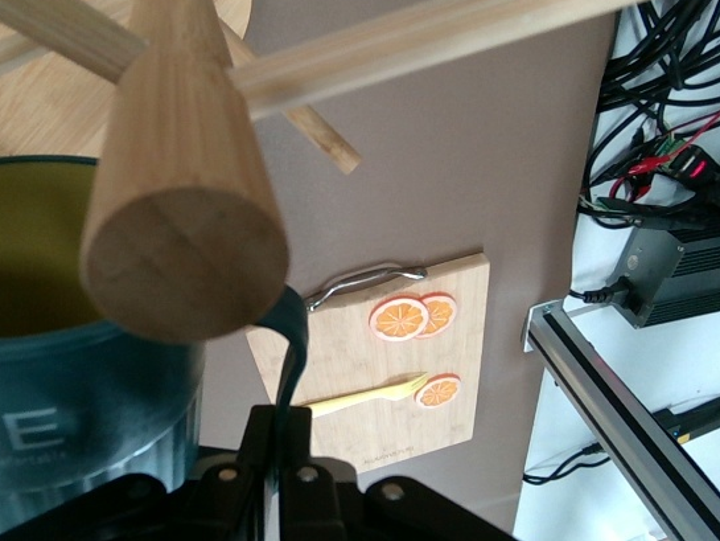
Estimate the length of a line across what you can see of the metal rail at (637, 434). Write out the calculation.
Physical size ~ 5.3 cm
Edge pixels: (609, 456), (657, 420)
Size in pixels = sqrt((657 - 609)**2 + (456 - 420)**2) = 60 px
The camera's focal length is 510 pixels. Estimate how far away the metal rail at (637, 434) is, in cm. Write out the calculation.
Depth = focal length * physical size / size in pixels = 510 * 5.3 / 60 = 45.0 cm
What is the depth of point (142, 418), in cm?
11.2
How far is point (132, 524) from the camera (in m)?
0.104
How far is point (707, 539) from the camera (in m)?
0.391
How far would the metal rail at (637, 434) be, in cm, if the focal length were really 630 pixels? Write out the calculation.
Depth = focal length * physical size / size in pixels = 630 * 5.3 / 60 = 55.6 cm
